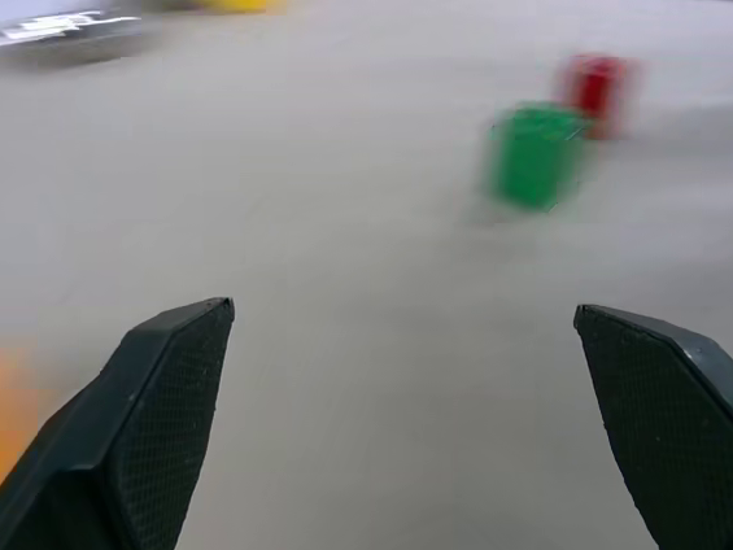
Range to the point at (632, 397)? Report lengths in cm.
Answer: About 8.1 cm
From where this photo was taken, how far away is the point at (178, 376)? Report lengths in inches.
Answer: About 2.9 in
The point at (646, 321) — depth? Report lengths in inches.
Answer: About 3.4 in
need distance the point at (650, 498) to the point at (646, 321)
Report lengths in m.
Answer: About 0.029 m
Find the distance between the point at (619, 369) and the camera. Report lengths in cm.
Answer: About 8.6 cm
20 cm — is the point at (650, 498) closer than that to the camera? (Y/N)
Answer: Y
